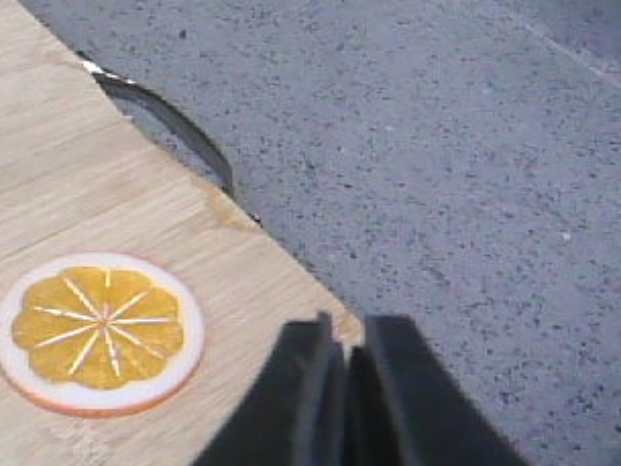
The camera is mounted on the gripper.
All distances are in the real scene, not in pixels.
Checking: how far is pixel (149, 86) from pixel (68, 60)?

About 3.7 cm

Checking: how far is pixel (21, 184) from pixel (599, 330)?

About 20.4 cm

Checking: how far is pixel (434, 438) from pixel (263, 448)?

About 1.5 cm

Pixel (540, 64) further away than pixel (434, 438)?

Yes

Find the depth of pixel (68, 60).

About 37.9 cm

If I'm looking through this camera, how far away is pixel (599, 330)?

About 35.2 cm

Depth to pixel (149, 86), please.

About 40.3 cm

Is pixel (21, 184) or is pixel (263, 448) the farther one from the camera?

Pixel (21, 184)

